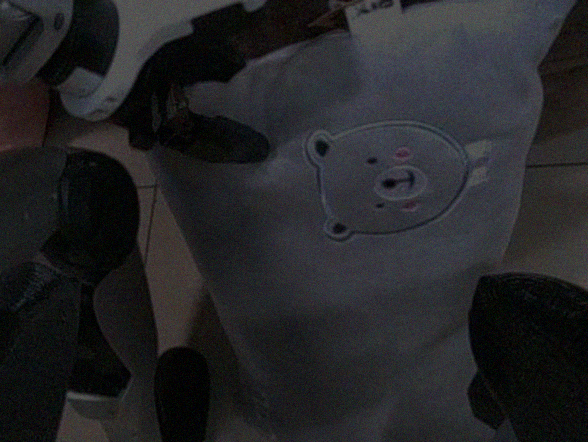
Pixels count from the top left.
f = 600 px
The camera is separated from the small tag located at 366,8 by 30.8 centimetres.
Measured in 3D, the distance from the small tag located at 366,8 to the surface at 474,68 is 6.3 centimetres.
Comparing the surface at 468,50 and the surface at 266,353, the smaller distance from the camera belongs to the surface at 468,50.
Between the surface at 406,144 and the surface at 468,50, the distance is 5.5 centimetres.
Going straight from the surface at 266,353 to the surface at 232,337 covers 3.2 centimetres.
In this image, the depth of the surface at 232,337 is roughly 47.0 centimetres.
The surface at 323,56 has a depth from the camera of 31.6 centimetres.
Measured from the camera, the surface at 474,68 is 31.4 centimetres away.
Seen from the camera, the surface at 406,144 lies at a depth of 32.9 centimetres.
